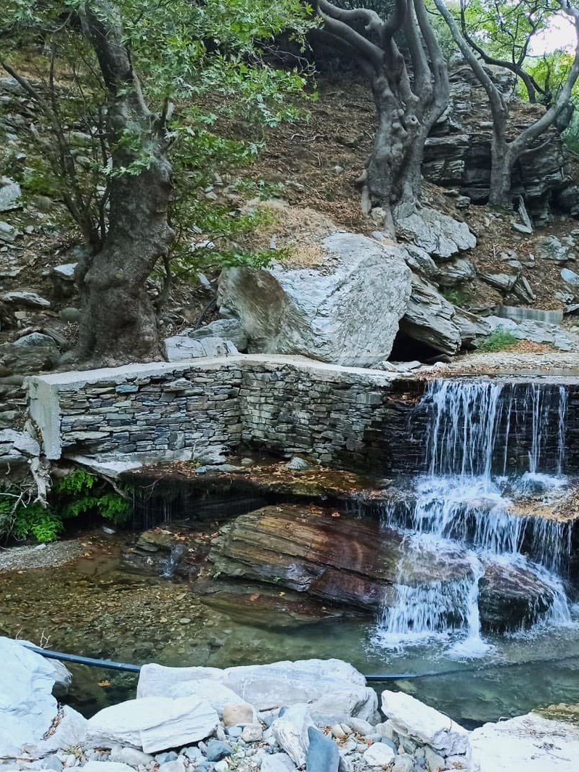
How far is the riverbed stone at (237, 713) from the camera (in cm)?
290.8
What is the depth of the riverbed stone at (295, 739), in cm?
267.6
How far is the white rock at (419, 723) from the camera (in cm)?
276.2
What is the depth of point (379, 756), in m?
2.682
